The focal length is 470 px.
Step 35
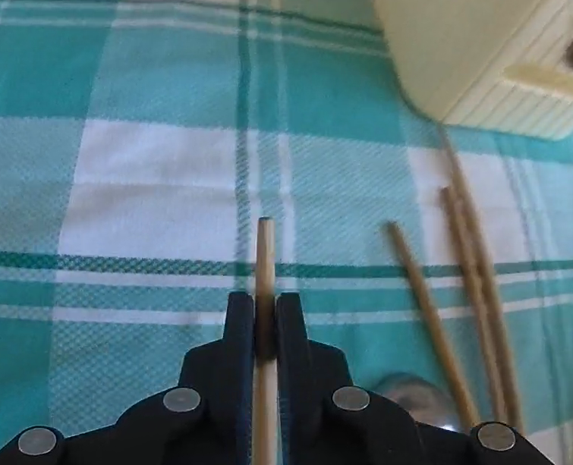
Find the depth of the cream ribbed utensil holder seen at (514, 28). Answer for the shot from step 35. Roughly 8.0 inches
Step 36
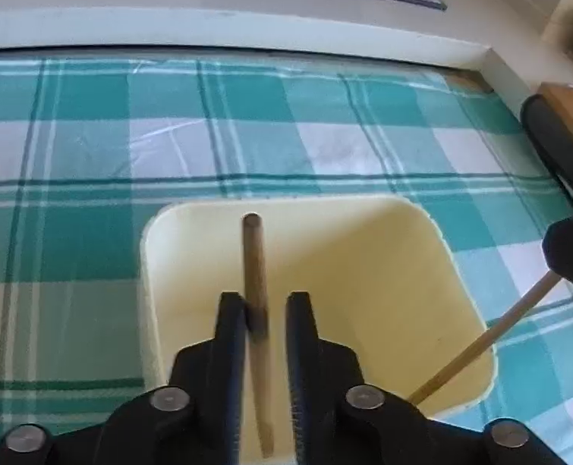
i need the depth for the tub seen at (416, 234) Roughly 10.4 inches
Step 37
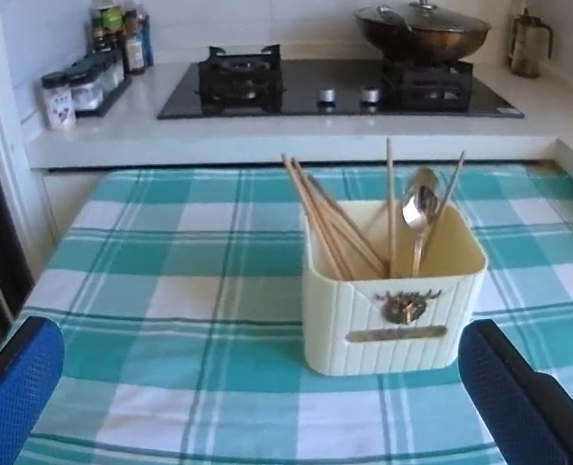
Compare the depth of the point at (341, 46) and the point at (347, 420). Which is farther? The point at (341, 46)
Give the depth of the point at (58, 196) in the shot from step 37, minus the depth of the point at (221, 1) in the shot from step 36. 13.9 inches
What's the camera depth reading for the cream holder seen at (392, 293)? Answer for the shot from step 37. Roughly 15.2 inches
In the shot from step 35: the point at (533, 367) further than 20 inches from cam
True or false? False
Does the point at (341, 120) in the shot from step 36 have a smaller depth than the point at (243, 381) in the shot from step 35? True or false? False
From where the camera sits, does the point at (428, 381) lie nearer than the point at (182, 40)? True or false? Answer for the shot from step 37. True
